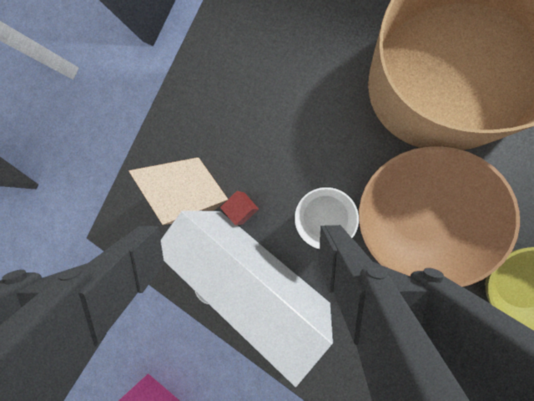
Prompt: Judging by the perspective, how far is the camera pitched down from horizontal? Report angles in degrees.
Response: 77

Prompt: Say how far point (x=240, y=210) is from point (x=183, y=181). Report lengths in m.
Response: 0.09

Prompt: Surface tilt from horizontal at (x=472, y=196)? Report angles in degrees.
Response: 44

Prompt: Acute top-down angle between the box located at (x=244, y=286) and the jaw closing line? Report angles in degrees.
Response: 38

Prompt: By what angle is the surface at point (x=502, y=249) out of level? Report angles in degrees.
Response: 72

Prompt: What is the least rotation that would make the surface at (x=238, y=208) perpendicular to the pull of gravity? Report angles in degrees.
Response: 0

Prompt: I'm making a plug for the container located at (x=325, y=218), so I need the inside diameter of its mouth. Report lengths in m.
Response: 0.06

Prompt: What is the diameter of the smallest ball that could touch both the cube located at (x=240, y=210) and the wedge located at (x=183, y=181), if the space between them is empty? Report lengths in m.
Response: 0.01

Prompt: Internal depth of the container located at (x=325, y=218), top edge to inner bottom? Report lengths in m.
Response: 0.07

